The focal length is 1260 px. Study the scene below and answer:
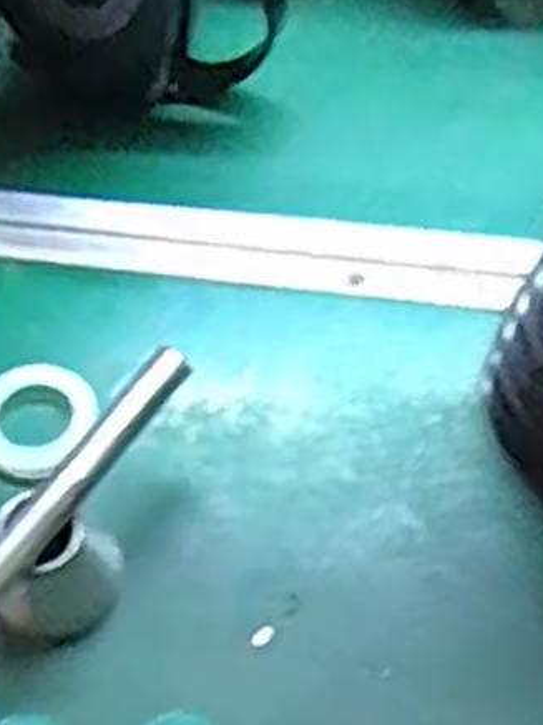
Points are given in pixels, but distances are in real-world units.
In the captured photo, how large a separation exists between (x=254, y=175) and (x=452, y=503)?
243mm

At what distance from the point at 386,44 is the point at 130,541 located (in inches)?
13.38

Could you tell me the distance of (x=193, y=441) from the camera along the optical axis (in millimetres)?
610

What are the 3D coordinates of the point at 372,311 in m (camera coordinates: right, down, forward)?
(0.052, -0.026, 0.659)

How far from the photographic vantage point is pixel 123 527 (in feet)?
1.926

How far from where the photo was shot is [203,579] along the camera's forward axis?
572 mm

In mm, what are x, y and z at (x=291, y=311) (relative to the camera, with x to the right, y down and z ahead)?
(10, -26, 664)

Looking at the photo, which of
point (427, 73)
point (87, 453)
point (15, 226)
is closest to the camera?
point (87, 453)

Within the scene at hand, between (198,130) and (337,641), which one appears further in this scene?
(198,130)

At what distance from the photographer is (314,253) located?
0.675 meters

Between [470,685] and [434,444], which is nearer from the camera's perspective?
[470,685]

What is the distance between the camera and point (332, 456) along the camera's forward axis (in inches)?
23.90

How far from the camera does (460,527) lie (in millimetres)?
592

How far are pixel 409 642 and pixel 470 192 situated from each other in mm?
282

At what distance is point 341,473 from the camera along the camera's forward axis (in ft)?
1.976

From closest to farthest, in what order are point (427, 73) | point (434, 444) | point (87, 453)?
point (87, 453)
point (434, 444)
point (427, 73)

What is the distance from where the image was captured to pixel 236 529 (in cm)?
58.7

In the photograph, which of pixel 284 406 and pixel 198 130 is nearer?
pixel 284 406

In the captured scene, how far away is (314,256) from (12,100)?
21.6 centimetres

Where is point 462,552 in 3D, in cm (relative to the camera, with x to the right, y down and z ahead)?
(8.8, 8.8, 58.5)

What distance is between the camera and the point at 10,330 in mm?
671

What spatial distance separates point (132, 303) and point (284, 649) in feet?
0.693

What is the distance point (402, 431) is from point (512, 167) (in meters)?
0.202
